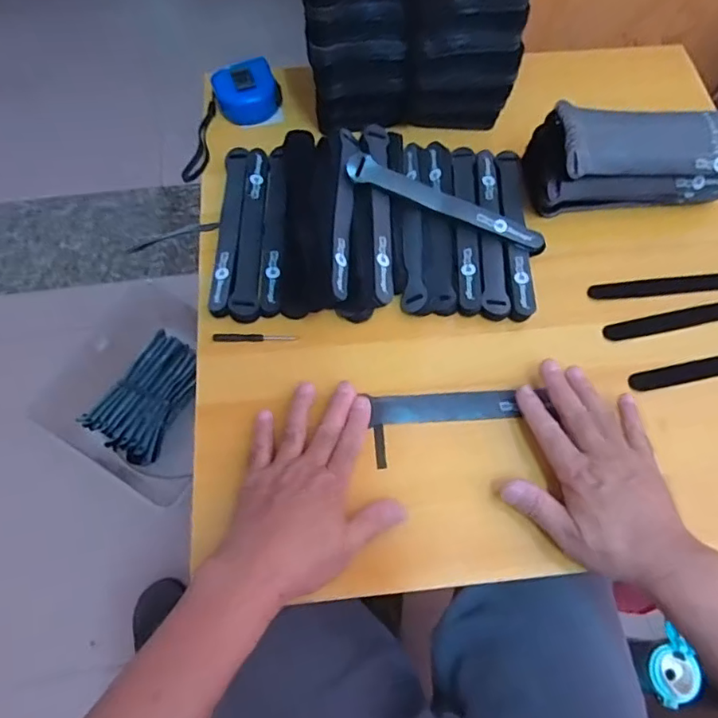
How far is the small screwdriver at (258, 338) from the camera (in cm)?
49.3
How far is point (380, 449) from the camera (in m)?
0.46
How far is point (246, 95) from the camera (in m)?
0.59
